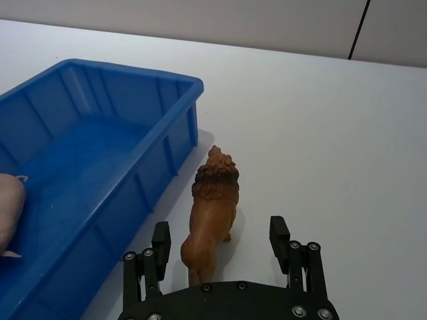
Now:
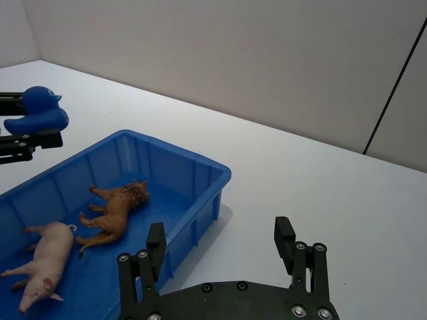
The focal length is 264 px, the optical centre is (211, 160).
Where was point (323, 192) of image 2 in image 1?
[312, 102]
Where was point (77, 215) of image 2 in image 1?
[28, 164]
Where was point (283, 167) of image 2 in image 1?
[264, 83]
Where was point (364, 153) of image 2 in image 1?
[349, 57]
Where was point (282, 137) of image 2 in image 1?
[259, 54]
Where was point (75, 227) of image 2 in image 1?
[25, 178]
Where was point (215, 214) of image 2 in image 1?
[193, 138]
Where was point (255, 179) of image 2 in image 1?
[234, 100]
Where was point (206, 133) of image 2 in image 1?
[173, 63]
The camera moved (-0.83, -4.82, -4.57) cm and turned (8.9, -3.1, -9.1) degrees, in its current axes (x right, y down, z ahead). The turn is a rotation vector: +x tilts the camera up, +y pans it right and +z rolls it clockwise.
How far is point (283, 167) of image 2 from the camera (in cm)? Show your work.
In image 1: (264, 83)
Lens distortion: small
Corrected for the turn = (264, 83) rotated by (-8.9, 3.1, 9.1) degrees = (285, 135)
Disparity in y = 135 - 167 = -32 px
Pixels from centre = 135 - 160 = -25 px
Depth = (focal length * move down - pixels from centre * move ahead) / disparity = (264 * (-4.82) - (-25) * (-4.57)) / (-32) = (-1272.48 - 114.25) / (-32) = -1386.73 / (-32) = 43.3 cm
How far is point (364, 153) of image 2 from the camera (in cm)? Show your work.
In image 1: (349, 57)
Lens distortion: small
Corrected for the turn = (349, 57) rotated by (-8.9, 3.1, 9.1) degrees = (373, 123)
Disparity in y = 123 - 153 = -30 px
Pixels from centre = 123 - 160 = -37 px
Depth = (focal length * move down - pixels from centre * move ahead) / disparity = (264 * (-4.82) - (-37) * (-4.57)) / (-30) = (-1272.48 - 169.09) / (-30) = -1441.57 / (-30) = 48.1 cm
